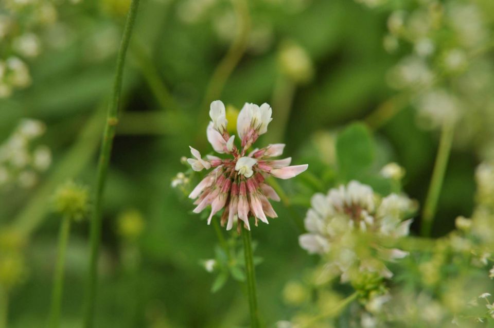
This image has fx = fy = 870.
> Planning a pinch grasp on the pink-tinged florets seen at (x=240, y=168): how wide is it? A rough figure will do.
2 centimeters.
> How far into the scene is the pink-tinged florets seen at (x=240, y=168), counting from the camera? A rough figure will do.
14 centimeters.
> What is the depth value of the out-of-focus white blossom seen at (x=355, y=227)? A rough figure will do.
16 centimeters.
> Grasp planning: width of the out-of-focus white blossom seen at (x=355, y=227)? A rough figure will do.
2 centimeters.
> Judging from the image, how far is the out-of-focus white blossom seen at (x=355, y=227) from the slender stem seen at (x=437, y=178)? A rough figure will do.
5 centimeters.
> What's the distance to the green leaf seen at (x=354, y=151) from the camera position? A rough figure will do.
18 centimeters.
